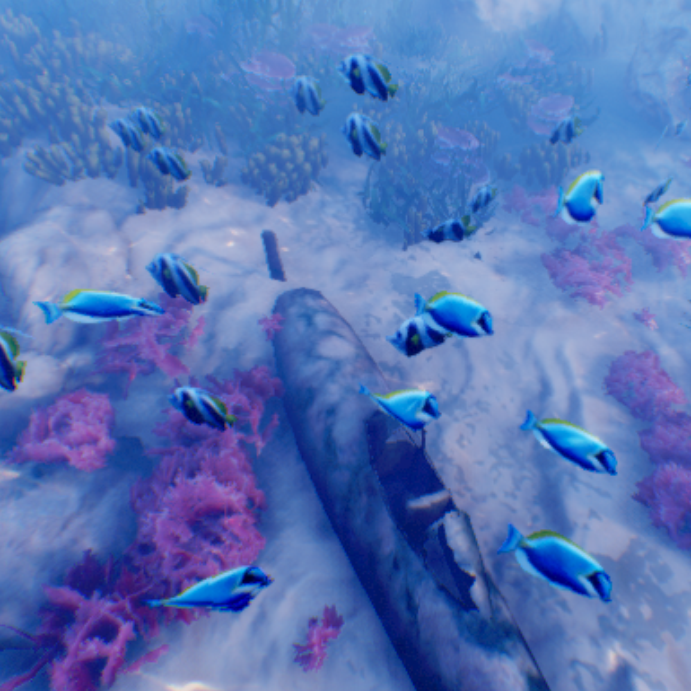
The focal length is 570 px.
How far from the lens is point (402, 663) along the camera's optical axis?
216 inches

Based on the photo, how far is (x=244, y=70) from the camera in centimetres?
1176

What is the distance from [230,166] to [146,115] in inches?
123

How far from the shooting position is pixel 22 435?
7006 mm

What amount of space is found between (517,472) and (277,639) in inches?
134

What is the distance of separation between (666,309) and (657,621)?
588 centimetres

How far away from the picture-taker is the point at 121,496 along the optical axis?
6908 mm

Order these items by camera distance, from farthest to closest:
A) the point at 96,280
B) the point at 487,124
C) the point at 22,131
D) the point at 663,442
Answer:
1. the point at 487,124
2. the point at 22,131
3. the point at 96,280
4. the point at 663,442

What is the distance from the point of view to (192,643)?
5.79 m

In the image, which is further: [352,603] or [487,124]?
[487,124]

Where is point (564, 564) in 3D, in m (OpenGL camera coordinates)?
(1.45, -1.42, -3.75)

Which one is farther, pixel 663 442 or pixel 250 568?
pixel 663 442

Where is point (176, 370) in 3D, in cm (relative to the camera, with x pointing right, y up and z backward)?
(-216, -29, -799)

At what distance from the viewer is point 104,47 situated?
38.9ft

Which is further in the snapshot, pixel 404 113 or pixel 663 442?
pixel 404 113

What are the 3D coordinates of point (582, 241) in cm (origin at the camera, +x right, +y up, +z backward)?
(468, 206, -1065)

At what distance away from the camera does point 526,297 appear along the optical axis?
31.8 ft

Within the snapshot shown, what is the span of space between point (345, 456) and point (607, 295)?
6080 millimetres

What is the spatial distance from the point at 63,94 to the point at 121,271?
4299 mm

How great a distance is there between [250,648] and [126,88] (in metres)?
10.7

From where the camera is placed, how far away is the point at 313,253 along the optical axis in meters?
10.1

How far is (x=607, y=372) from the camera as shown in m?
8.50

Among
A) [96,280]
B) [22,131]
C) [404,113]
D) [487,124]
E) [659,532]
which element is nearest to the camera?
[659,532]
